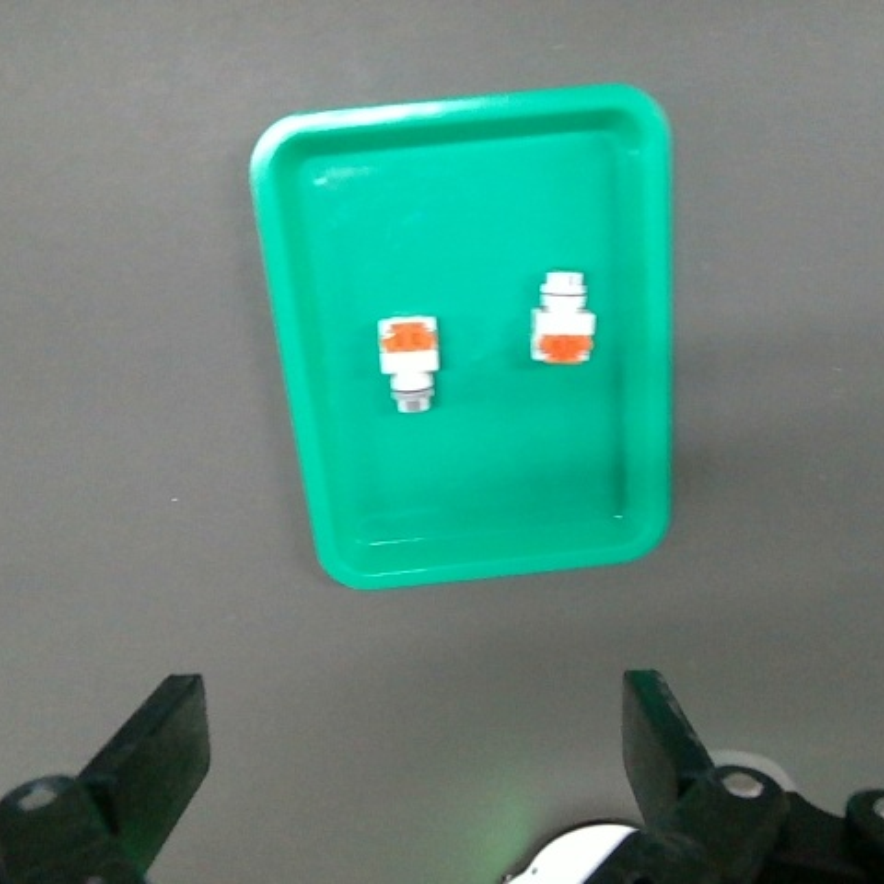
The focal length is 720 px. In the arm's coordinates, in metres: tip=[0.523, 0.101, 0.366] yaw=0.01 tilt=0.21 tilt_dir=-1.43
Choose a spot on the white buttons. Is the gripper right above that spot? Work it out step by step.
White buttons: pixel (404, 361)
Going straight down, the gripper lands at: (432, 390)
Error right in the picture ≈ -0.018 m
Error up in the picture ≈ 0.021 m
Picture right, in the arm's axes = (cos(yaw), sin(yaw)) = (cos(0.01), sin(0.01)) = (1.000, 0.010)
Picture up, in the arm's axes = (-sin(yaw), cos(yaw)) = (-0.010, 1.000)
Move = error right × picture right + error up × picture up = -0.018 × (1.000, 0.010) + 0.021 × (-0.010, 1.000) = (-0.018, 0.021) m
Goal = tip + move = (0.523, 0.101) + (-0.018, 0.021) = (0.505, 0.122) m
Distance to move = √((-0.018)² + 0.021²) = 0.028 m
Lined up (within 0.02 m)? 0.028 ≥ 0.02, so no
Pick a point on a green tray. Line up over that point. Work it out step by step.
Green tray: pixel (476, 496)
Going straight down, the gripper lands at: (432, 390)
Error right in the picture ≈ 0.031 m
Error up in the picture ≈ -0.090 m
Picture right, in the arm's axes = (cos(yaw), sin(yaw)) = (cos(0.01), sin(0.01)) = (1.000, 0.010)
Picture up, in the arm's axes = (-sin(yaw), cos(yaw)) = (-0.010, 1.000)
Move = error right × picture right + error up × picture up = 0.031 × (1.000, 0.010) + (-0.090) × (-0.010, 1.000) = (0.032, -0.090) m
Goal = tip + move = (0.523, 0.101) + (0.032, -0.090) = (0.555, 0.011) m
Distance to move = √(0.032² + (-0.090)²) = 0.096 m
Lined up before moving (within 0.02 m)? 0.096 ≥ 0.02, so no
